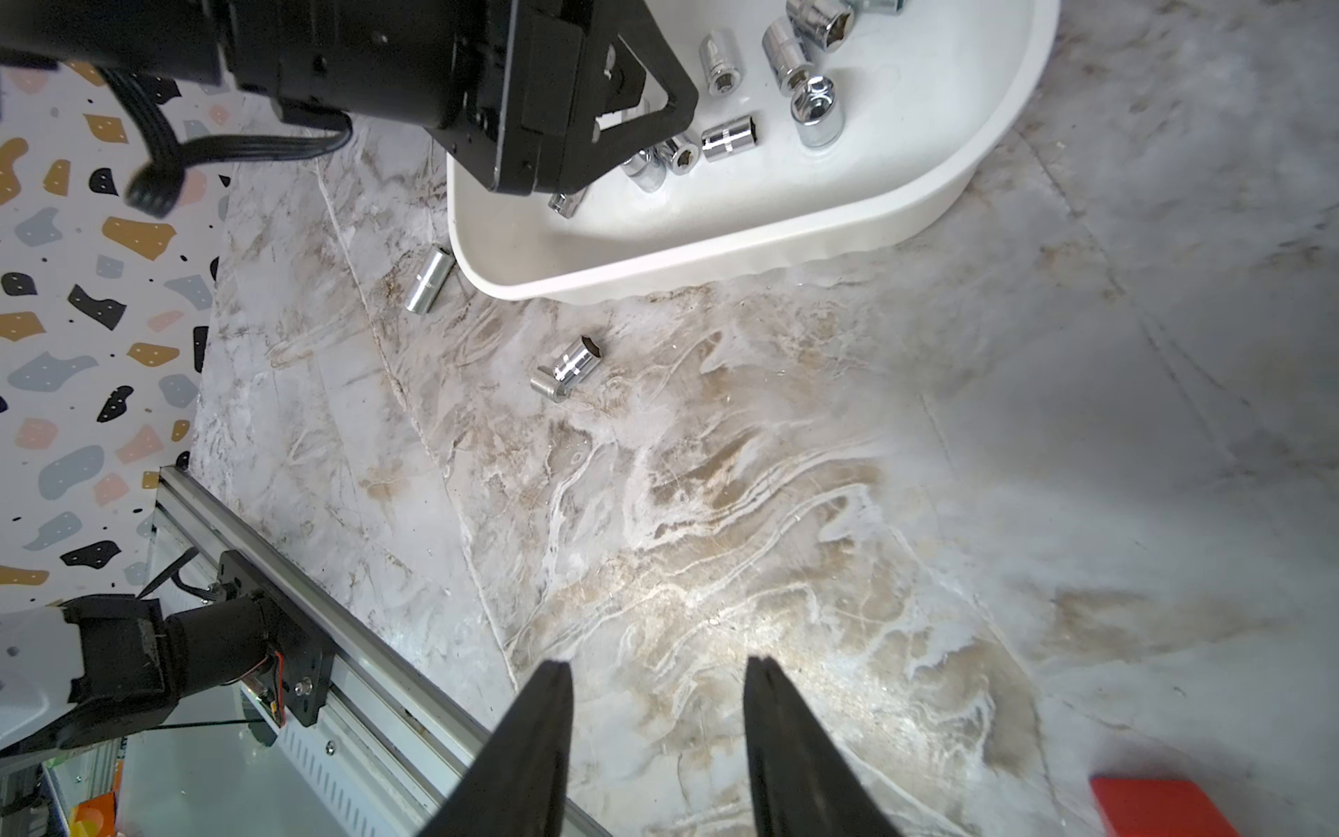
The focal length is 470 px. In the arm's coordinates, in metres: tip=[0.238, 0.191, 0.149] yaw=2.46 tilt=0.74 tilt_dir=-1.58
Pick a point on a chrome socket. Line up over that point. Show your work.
Chrome socket: pixel (830, 36)
Spot straight below the gripper: (810, 562)
Error right in the image ≈ 0.018 m
Error up in the image ≈ 0.214 m
Image right, in the arm's axes = (cos(yaw), sin(yaw)) = (cos(2.46), sin(2.46)) = (-0.777, 0.630)
Image up, in the arm's axes = (-sin(yaw), cos(yaw)) = (-0.630, -0.777)
Move = error right × image right + error up × image up = 0.018 × (-0.777, 0.630) + 0.214 × (-0.630, -0.777) = (-0.149, -0.155) m
Target = tip + move = (0.238, 0.191) + (-0.149, -0.155) = (0.089, 0.036) m
Length of the move = √((-0.149)² + (-0.155)²) = 0.215 m
Lined up to begin with (within 0.02 m)? 0.215 ≥ 0.02, so no
